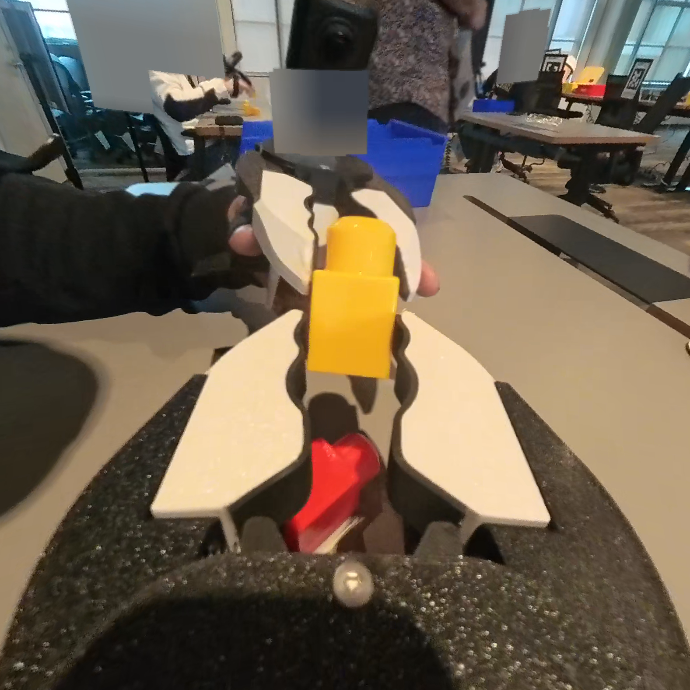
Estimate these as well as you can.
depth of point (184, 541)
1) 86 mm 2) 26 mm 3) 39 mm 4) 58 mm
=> 4) 58 mm
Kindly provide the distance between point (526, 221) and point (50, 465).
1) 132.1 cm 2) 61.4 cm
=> 2) 61.4 cm
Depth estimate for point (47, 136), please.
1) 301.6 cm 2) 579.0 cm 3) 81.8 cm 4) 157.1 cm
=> 1) 301.6 cm
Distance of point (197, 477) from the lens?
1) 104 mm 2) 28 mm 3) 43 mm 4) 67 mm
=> 4) 67 mm
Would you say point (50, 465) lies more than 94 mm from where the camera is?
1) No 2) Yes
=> 2) Yes
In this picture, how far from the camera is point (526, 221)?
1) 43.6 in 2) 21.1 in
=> 2) 21.1 in
